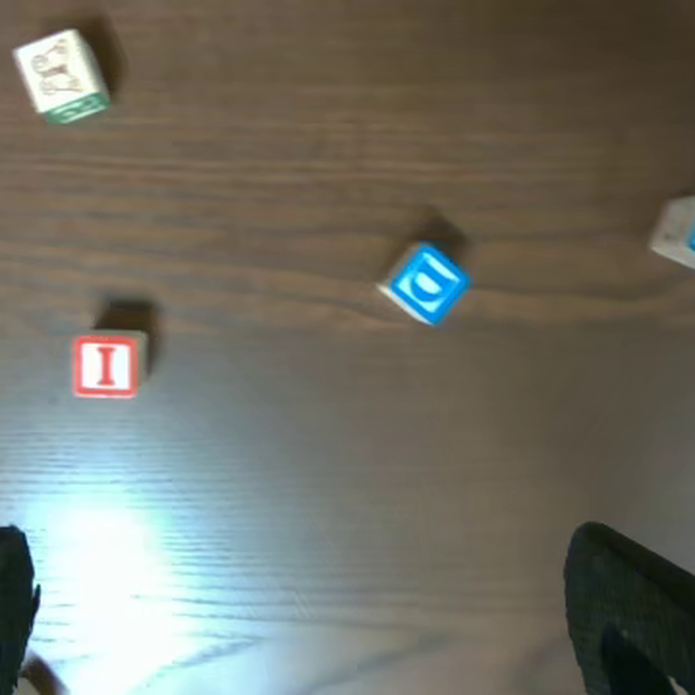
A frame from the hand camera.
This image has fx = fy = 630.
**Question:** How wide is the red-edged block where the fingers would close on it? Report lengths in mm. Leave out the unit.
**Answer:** 34

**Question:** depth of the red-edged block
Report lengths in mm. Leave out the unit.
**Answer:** 305

